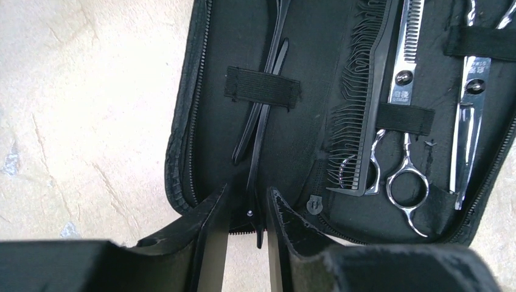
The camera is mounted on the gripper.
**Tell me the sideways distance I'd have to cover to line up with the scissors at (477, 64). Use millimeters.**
right: 127

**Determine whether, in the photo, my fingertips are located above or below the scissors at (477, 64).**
below

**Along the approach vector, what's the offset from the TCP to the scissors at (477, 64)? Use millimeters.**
49

